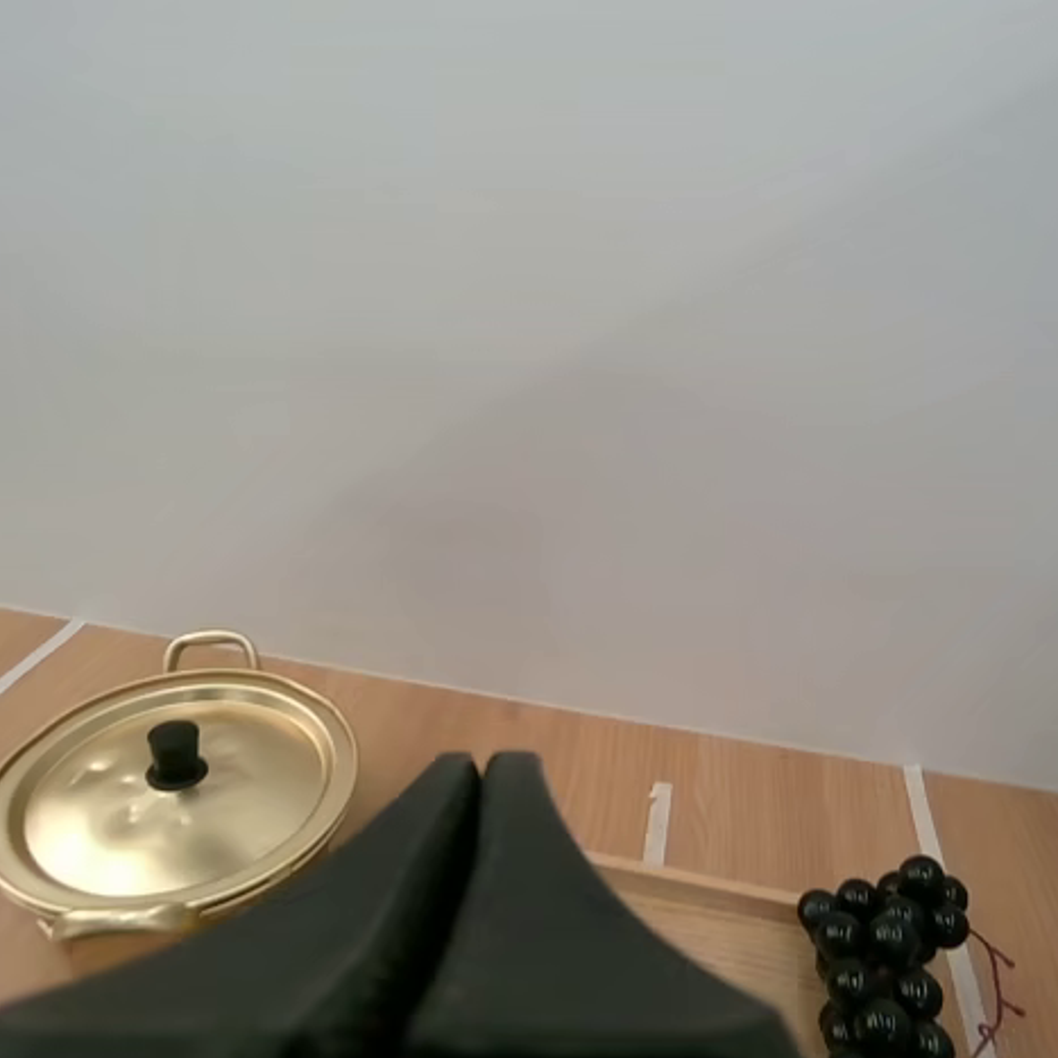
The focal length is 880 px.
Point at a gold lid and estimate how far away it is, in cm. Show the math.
Pixel: (184, 791)
Edges: (18, 901), (321, 697)
Apparent size = √((321 - 18)² + (901 - 697)²) = 365 px
Physical size ≈ 16.8 cm
Distance from the camera = focal length · physical size / apparent size = 880 · 16.8 / 365 = 40.5 cm
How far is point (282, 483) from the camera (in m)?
0.58
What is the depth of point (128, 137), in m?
0.48
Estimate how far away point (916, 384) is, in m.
0.48
